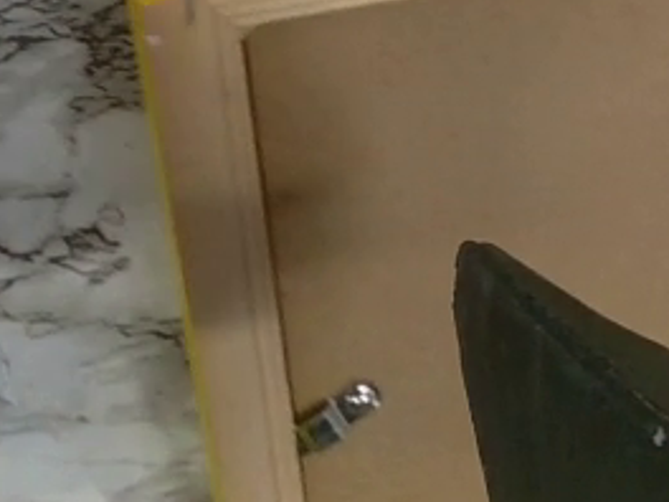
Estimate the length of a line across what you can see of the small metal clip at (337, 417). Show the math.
Physical span ≈ 1.8 cm
Edge pixels: (300, 443), (378, 391)
Span in pixels = √((378 − 300)² + (443 − 391)²) = 94 px
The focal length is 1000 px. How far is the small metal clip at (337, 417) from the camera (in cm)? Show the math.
Depth = focal length × physical span ÷ span in pixels = 1000 × 1.8 ÷ 94 = 19.1 cm
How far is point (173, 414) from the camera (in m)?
0.193
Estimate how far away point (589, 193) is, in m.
0.185
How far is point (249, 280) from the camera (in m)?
0.176
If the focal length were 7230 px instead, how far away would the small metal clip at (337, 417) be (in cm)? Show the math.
Depth = focal length × physical span ÷ span in pixels = 7230 × 1.8 ÷ 94 = 138.4 cm
